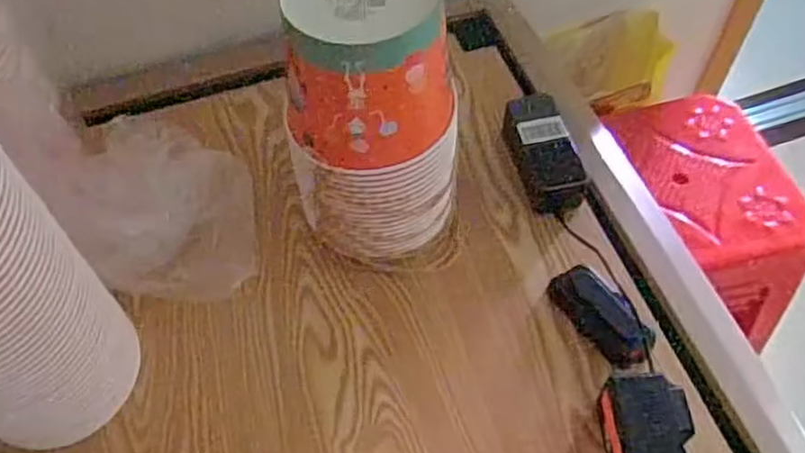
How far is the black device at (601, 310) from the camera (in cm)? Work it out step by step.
Opposite edges: (558, 274), (644, 360)
Actual size ~ 11.6 cm
Size in pixels = sqrt((644 - 558)**2 + (360 - 274)**2) = 122 px
Focal length ~ 710 px
Distance from the camera = focal length * actual size / size in pixels = 710 * 11.6 / 122 = 67.5 cm
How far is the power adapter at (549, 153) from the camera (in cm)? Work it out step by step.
Opposite edges: (520, 96), (568, 212)
Actual size ~ 13.5 cm
Size in pixels = sqrt((568 - 520)**2 + (212 - 96)**2) = 126 px
Distance from the camera = focal length * actual size / size in pixels = 710 * 13.5 / 126 = 76.1 cm
